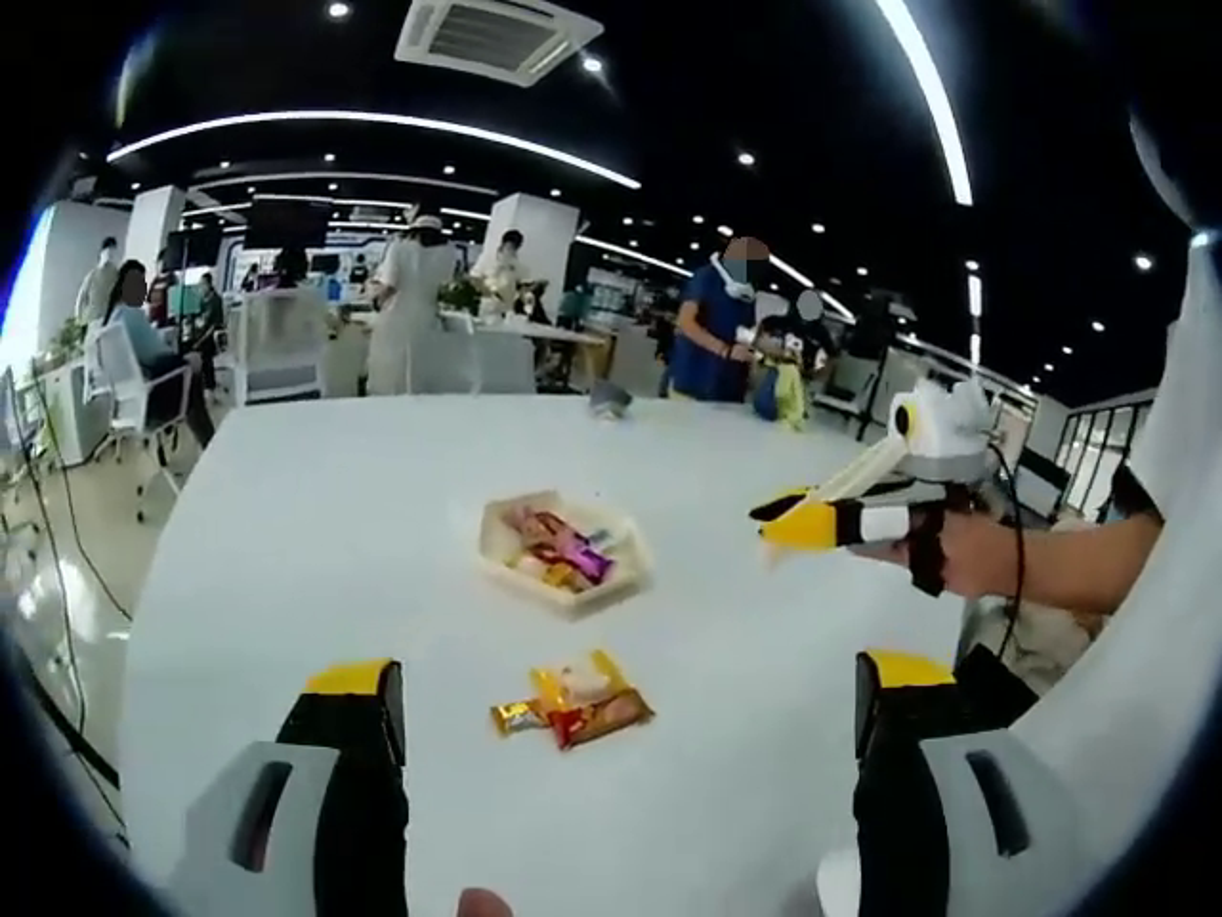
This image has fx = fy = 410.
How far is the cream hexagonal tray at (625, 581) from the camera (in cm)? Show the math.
Actual size ≈ 21.2 cm
Opposite edges: (482, 525), (648, 578)
Size in the image = sqrt((648 - 482)^2 + (578 - 525)^2) = 174 px
Distance = focal length * actual size / size in the image = 410 * 21.2 / 174 = 50.0 cm
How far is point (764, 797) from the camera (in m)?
0.228
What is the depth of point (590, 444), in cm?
92.9
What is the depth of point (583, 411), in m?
1.189
